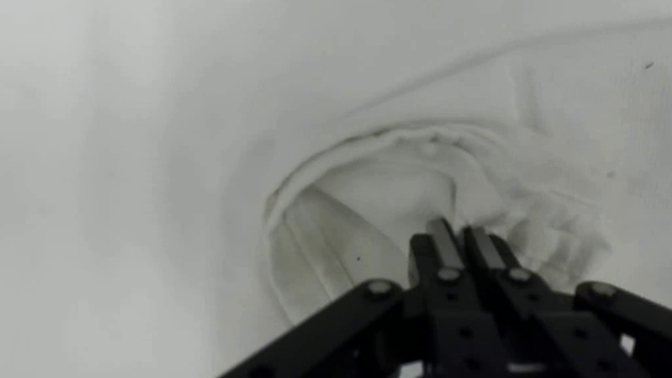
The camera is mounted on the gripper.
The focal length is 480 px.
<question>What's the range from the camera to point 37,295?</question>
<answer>26.3 centimeters.</answer>
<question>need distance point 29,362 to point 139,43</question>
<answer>About 18.9 centimeters, straight-line.</answer>
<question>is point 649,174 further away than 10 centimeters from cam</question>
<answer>Yes</answer>
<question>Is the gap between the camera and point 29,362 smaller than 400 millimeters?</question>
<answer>Yes</answer>
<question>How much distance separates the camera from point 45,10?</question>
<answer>The depth is 22.2 centimeters.</answer>
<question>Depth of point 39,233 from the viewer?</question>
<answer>It's roughly 25.2 centimeters from the lens.</answer>
